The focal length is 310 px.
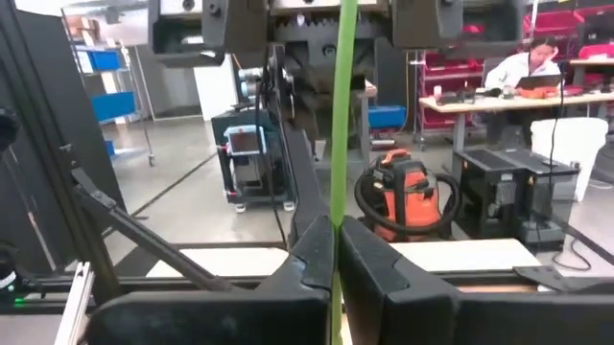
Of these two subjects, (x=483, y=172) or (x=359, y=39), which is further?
(x=483, y=172)

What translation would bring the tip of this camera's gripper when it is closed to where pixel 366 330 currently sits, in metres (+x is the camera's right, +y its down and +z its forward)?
(0.003, 0.017, -0.038)

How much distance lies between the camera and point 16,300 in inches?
21.99

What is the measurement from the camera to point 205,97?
458.4cm

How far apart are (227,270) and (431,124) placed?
3691 mm

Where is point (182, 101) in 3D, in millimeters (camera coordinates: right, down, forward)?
(-1874, -1083, 4590)

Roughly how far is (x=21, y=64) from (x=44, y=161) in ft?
0.420

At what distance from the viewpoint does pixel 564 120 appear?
2264mm

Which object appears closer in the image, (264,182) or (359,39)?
(359,39)

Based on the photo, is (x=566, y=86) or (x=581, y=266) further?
(x=566, y=86)

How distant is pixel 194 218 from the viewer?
272.2 cm

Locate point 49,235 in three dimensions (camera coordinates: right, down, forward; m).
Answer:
(-1.751, 0.416, 2.068)

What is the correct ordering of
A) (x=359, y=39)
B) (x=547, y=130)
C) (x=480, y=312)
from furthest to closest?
(x=547, y=130) > (x=359, y=39) > (x=480, y=312)

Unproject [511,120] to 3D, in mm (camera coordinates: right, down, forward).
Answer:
(1919, -506, 2900)

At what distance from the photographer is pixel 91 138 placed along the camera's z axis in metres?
2.554

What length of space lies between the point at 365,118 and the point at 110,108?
9.534 ft

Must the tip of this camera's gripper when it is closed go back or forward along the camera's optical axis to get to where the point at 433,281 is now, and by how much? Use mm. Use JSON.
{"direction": "back", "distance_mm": 47}

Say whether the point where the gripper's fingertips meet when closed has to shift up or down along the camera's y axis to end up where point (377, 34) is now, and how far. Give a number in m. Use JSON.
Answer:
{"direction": "up", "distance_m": 0.089}

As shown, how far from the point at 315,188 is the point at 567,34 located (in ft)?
14.190

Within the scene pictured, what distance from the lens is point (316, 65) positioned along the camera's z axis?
165mm

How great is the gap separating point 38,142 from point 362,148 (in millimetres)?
2377

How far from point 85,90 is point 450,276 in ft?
9.855

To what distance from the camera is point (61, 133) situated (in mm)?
433

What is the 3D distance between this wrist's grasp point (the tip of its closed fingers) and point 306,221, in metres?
0.336

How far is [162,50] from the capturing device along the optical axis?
16.0 centimetres

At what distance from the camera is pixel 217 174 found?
370.3cm

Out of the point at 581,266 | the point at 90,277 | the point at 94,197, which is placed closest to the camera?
the point at 94,197
